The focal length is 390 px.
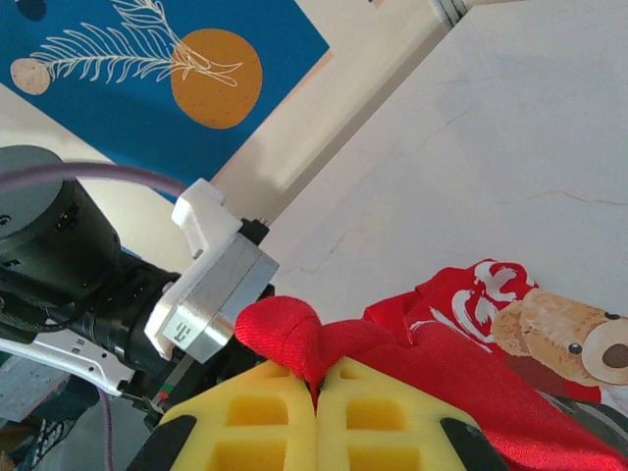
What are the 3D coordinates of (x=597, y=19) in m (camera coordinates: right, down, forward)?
(0.366, -0.278, 0.492)

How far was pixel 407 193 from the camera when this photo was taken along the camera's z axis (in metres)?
0.542

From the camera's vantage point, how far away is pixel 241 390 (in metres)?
0.072

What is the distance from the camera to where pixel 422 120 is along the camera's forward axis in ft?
2.026

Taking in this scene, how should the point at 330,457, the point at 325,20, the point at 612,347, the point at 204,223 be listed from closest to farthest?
the point at 330,457 → the point at 204,223 → the point at 612,347 → the point at 325,20

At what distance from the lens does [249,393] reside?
72mm

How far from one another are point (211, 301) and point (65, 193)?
8.9 centimetres

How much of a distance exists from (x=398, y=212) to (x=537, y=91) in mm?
232

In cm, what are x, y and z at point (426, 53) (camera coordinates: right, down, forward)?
(23.4, -37.4, 78.5)

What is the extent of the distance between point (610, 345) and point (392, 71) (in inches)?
25.61

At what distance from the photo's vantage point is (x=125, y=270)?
0.221m

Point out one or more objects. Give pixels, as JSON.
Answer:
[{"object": "t-shirt", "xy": [294, 334]}]

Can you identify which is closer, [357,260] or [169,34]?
[357,260]

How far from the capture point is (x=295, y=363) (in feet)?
0.256

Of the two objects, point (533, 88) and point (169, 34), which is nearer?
point (533, 88)

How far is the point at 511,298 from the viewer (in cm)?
33.7

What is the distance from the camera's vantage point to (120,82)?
1.989ft

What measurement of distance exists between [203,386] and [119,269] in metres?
0.084
